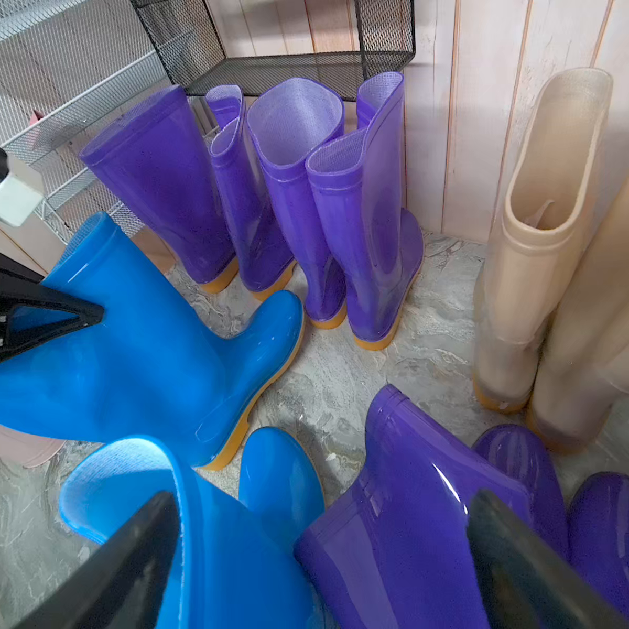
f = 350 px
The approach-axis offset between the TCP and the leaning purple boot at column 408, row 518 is 0.101 m.
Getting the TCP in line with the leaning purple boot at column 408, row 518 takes 0.058 m right and 0.148 m down.
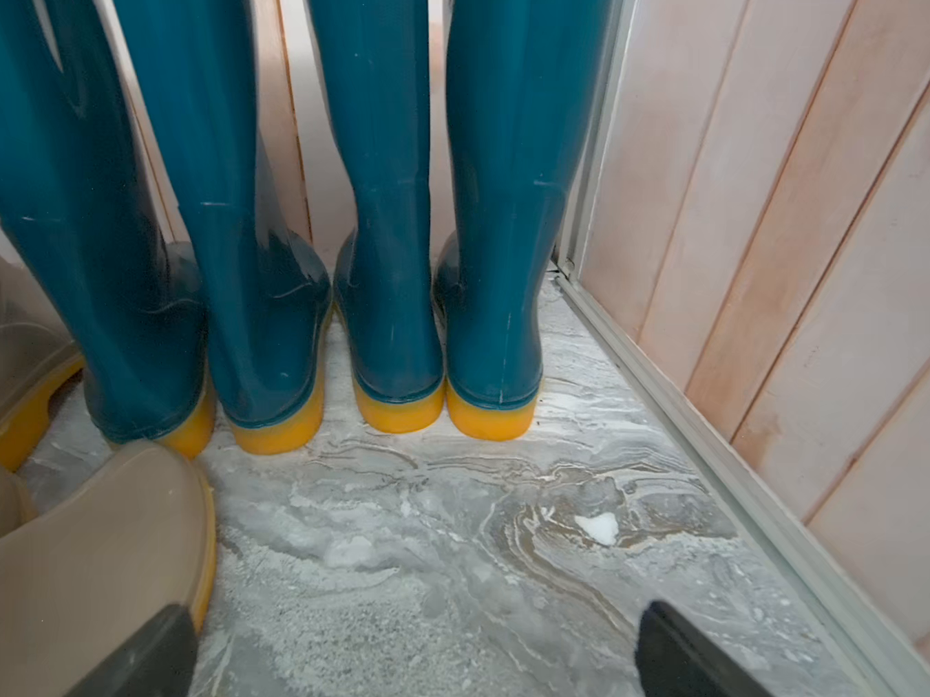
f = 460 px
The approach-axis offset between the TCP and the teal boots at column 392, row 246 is 0.152 m.
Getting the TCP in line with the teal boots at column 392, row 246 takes 0.015 m left and 0.039 m up.
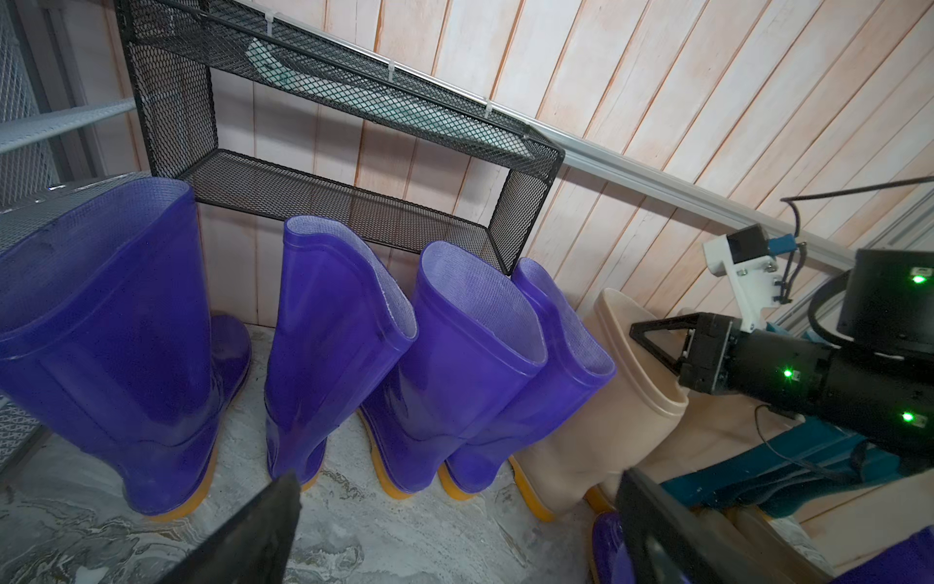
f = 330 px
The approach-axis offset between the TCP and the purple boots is 0.154 m.
